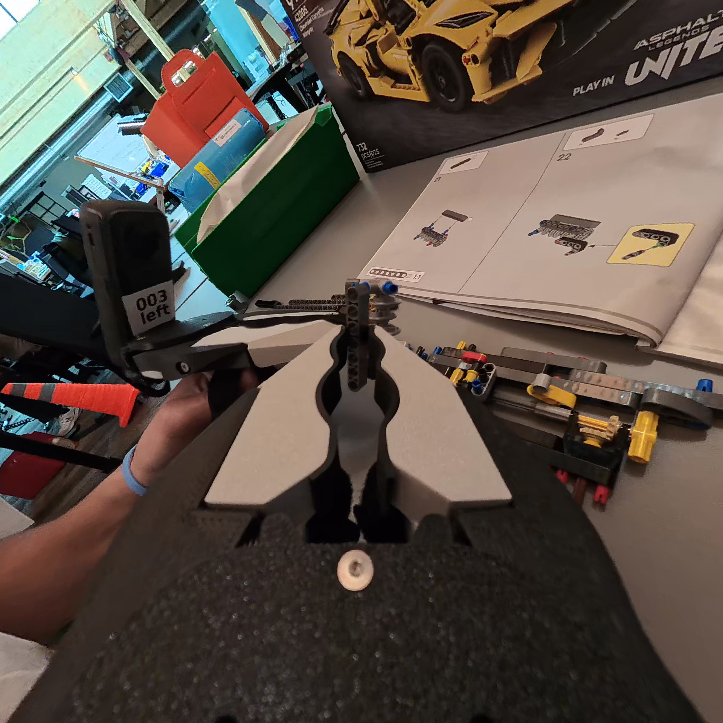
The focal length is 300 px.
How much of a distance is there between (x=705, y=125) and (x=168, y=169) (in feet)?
14.049

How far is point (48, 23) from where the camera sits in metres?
4.145

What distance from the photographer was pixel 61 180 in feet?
15.284

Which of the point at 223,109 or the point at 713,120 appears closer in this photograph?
the point at 713,120

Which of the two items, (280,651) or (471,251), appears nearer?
(280,651)

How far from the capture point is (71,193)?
4.175 m

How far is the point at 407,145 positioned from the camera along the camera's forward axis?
15.97 inches

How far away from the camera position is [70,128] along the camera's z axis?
4.626 metres

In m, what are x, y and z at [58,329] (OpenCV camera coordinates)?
(-1.037, -0.110, 1.038)

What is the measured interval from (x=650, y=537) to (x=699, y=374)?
0.082 meters

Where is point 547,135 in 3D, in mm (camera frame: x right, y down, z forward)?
(170, -207, 278)

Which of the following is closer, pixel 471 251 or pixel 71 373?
pixel 471 251

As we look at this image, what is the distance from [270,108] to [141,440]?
192.58 inches

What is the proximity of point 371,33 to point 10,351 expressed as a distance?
331.3cm

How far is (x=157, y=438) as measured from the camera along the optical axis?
0.705ft

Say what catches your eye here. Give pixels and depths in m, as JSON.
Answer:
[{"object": "grey-and-blue assembly", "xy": [385, 297], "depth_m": 0.157}, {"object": "partly built chassis", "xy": [567, 395], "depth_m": 0.163}, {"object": "green bin", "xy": [273, 219], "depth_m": 0.433}, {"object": "dark grey holed beam", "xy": [357, 332], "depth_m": 0.144}]

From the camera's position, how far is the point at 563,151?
0.260 meters

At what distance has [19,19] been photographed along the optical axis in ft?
13.134
